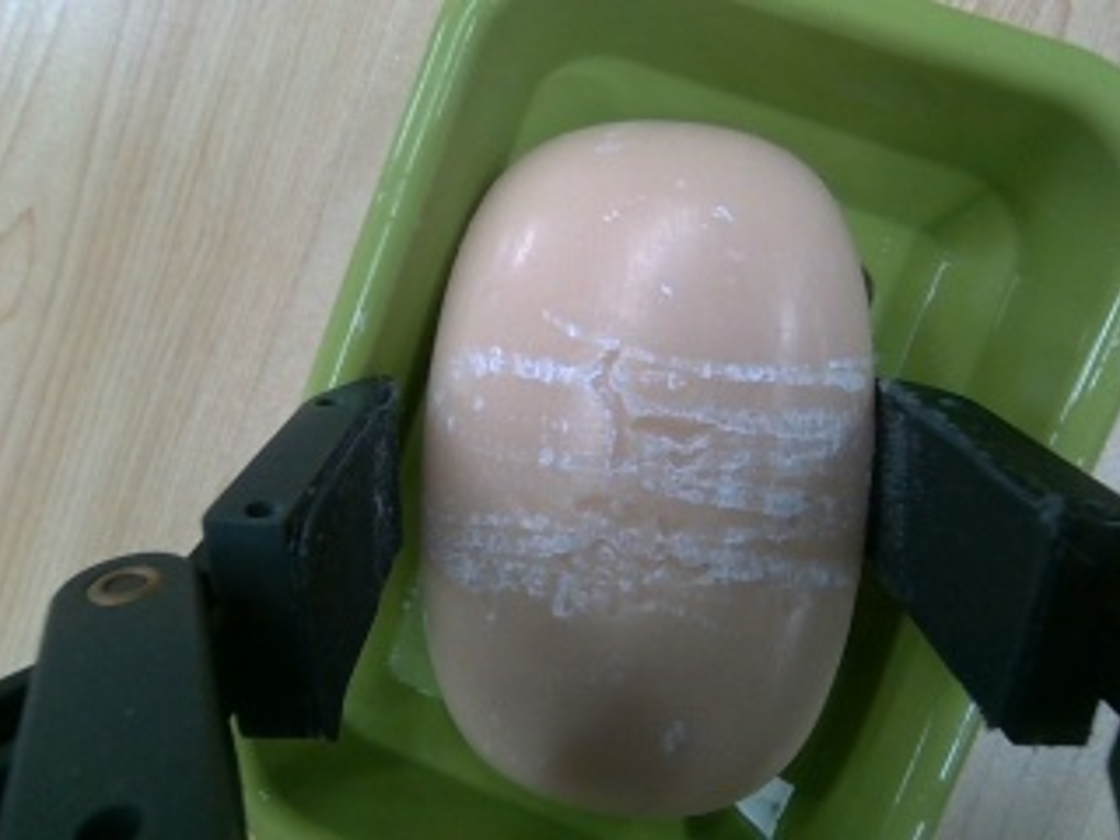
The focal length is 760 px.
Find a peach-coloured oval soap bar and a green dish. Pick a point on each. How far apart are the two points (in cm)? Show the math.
Peach-coloured oval soap bar: pixel (649, 428), depth: about 7.5 cm
Green dish: pixel (988, 145), depth: about 9.7 cm
Difference across the image: about 5.9 cm
Depth difference = 9.7 - 7.5 = 2.2 cm
Distance = sqrt(difference across the image^2 + depth difference^2) = sqrt(5.9^2 + 2.2^2) = 6.3 cm
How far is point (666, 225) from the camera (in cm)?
7.8
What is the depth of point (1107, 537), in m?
0.06
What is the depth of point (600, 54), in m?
0.09
